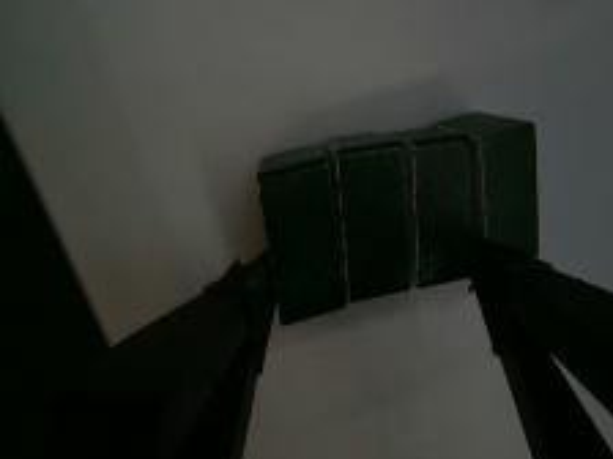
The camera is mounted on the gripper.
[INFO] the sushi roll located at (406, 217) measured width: 2.2 cm
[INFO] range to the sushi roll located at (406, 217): 14.0 cm
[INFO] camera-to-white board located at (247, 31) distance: 16.5 cm
